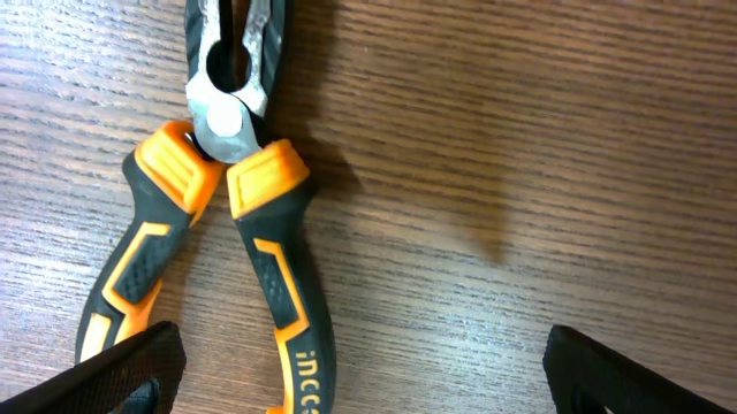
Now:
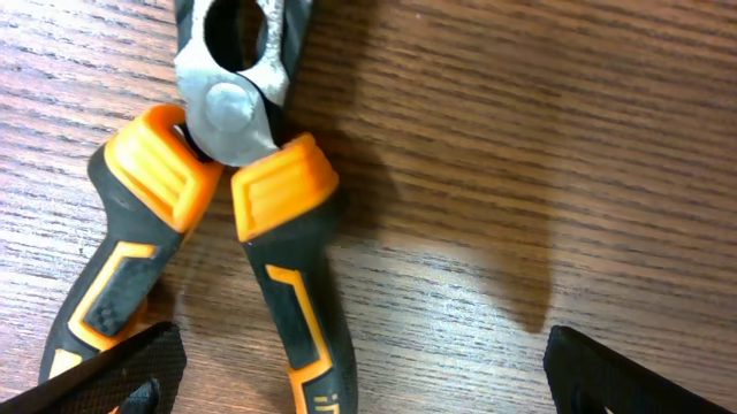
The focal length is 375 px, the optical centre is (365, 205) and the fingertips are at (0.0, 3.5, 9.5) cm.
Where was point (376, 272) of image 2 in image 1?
[348, 254]
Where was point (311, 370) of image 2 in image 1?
[292, 329]
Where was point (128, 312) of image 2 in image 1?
[148, 282]
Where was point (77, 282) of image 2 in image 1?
[109, 260]
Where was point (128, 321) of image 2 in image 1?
[148, 290]
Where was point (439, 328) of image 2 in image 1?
[405, 304]
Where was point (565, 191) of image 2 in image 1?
[497, 181]
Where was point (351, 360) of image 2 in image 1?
[327, 326]
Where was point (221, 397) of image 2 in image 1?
[222, 372]
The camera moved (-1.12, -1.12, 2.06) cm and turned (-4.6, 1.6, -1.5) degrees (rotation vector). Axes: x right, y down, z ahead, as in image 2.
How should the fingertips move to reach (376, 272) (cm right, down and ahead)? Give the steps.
Same point in image 1: (348, 254)
Lens distortion: small
With the camera's turn undone = (348, 254) rotated by (4.6, -1.6, 1.5) degrees = (337, 223)
Parallax in y = 223 − 272 = -49 px
Pixels from centre = 223 − 205 = 18 px
Depth = (focal length × move down − pixels from centre × move ahead) ÷ parallax = (375 × (-1.12) − 18 × 2.06) ÷ (-49) = (-420 − 37.08) ÷ (-49) = -457.08 ÷ (-49) = 9.3 cm
Right of the camera = (x − centre x) × depth ÷ focal length = (376 − 365) × 9.3 ÷ 375 = 0.3 cm
Down from the camera = (y − centre y) × depth ÷ focal length = (272 − 205) × 9.3 ÷ 375 = 1.7 cm
Offset = (right, down, depth) − fingertips = (0.3, 1.7, 9.3) − (0.0, 3.5, 9.5) = (0.3, -1.8, -0.2) cm
If I closed now, would that point be between the fingertips? maybe
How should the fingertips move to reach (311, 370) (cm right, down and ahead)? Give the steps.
Same point in image 1: (292, 329)
Lens distortion: small
With the camera's turn undone = (292, 329) rotated by (4.6, -1.6, 1.5) degrees = (280, 295)
Parallax in y = 295 − 370 = -75 px
Pixels from centre = 295 − 205 = 90 px
Depth = (focal length × move down − pixels from centre × move ahead) ÷ parallax = (375 × (-1.12) − 90 × 2.06) ÷ (-75) = (-420 − 185.4) ÷ (-75) = -605.4 ÷ (-75) = 8.1 cm
Right of the camera = (x − centre x) × depth ÷ focal length = (311 − 365) × 8.1 ÷ 375 = -1.2 cm
Down from the camera = (y − centre y) × depth ÷ focal length = (370 − 205) × 8.1 ÷ 375 = 3.6 cm
Offset = (right, down, depth) − fingertips = (-1.2, 3.6, 8.1) − (0.0, 3.5, 9.5) = (-1.2, 0.1, -1.4) cm
If I closed now, would that point be between the fingertips? yes
